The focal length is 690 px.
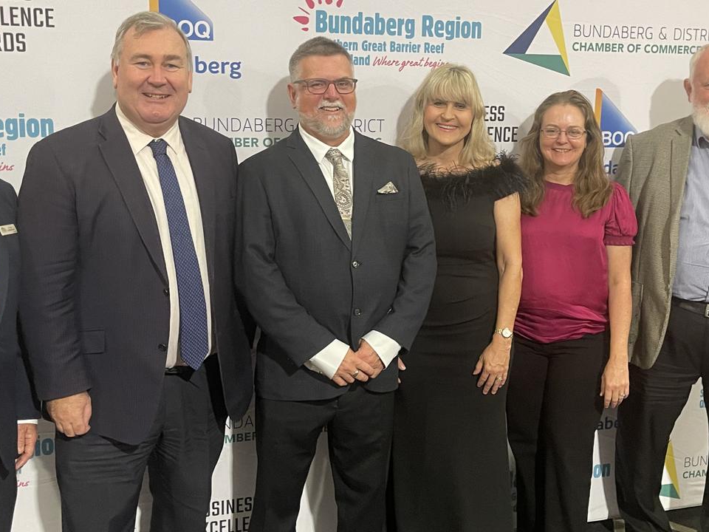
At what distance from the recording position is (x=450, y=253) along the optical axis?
2.49 m

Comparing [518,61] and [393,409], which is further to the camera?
[518,61]

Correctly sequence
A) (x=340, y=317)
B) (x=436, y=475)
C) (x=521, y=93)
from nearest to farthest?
(x=340, y=317)
(x=436, y=475)
(x=521, y=93)

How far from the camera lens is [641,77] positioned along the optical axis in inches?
127

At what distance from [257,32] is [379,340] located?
1.31 m

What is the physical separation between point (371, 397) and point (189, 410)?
0.59 metres

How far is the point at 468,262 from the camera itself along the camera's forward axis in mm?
2496

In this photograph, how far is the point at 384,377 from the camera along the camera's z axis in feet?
7.56

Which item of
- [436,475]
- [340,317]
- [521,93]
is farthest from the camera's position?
[521,93]

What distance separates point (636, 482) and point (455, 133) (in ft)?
5.65

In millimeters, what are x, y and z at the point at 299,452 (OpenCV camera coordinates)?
(-186, 631, 2330)

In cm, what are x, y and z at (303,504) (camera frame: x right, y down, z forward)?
(-23, 107, 308)

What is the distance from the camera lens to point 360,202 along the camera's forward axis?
2217 mm

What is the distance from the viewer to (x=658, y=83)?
326 cm

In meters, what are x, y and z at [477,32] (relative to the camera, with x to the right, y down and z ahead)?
(0.53, -1.00, 2.97)

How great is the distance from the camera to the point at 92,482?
2041mm

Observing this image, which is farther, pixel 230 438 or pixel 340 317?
pixel 230 438

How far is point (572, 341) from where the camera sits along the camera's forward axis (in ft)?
8.80

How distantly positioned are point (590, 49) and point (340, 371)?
197cm

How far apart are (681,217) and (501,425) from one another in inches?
43.7

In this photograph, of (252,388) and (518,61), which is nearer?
(252,388)

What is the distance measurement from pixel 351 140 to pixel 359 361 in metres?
0.73

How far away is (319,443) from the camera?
9.98 feet
